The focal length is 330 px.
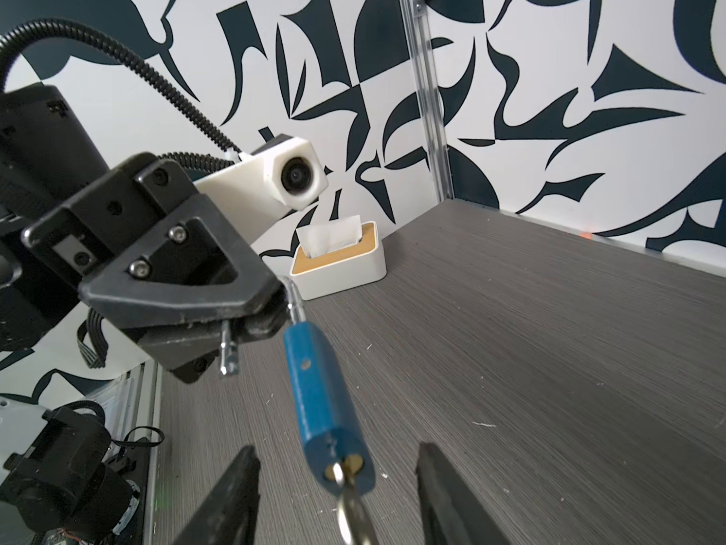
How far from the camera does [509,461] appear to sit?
0.322 m

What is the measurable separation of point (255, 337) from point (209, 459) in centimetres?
39.9

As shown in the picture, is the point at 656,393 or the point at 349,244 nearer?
the point at 656,393

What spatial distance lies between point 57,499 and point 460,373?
0.448 metres

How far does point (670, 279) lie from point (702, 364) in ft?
0.415

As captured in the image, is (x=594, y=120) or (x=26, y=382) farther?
(x=26, y=382)

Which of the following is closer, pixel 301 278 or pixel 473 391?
pixel 473 391

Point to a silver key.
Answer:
(353, 518)

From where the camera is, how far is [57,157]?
16.4 cm

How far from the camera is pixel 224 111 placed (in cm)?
56.6

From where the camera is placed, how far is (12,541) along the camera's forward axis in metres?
0.390

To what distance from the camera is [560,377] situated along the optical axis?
373 mm

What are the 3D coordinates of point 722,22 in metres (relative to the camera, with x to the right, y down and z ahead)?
(0.366, -0.239, 0.366)

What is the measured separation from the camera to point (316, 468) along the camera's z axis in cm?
7.7

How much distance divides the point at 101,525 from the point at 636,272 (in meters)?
0.713

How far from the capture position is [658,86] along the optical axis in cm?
43.0

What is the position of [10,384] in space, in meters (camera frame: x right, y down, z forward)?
(-0.631, 0.188, 0.538)

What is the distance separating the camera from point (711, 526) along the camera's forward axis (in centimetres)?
25.5
